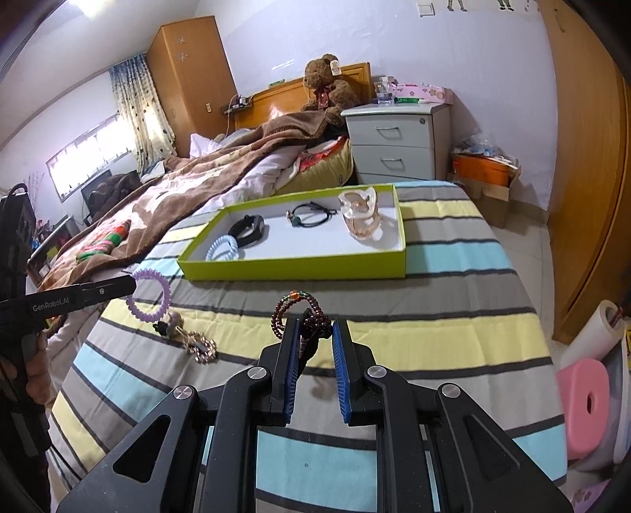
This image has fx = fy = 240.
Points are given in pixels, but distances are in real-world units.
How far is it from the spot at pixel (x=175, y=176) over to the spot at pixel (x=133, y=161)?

1.201m

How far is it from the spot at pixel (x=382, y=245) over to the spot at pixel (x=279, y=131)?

1.063m

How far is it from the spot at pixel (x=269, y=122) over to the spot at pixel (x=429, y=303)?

1.285m

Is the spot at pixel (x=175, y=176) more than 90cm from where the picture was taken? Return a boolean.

True

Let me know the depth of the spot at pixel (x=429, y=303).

0.193m

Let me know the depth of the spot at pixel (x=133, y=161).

1.948m

